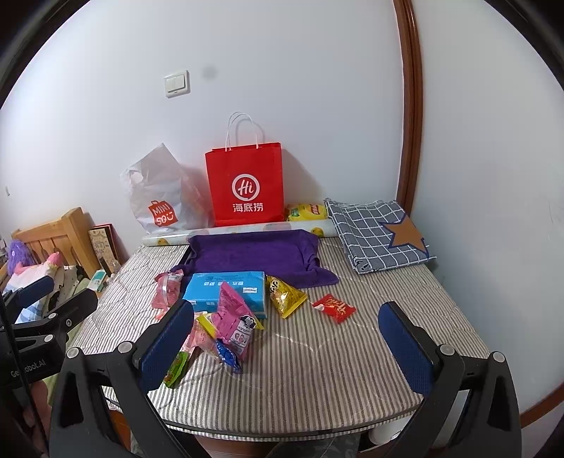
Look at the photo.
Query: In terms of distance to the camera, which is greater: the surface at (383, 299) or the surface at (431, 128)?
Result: Looks like the surface at (431, 128).
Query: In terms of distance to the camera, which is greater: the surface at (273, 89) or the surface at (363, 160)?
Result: Looks like the surface at (363, 160).
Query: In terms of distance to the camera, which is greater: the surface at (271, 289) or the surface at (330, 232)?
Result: Looks like the surface at (330, 232).
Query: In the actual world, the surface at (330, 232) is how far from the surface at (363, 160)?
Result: About 300 mm, straight-line.
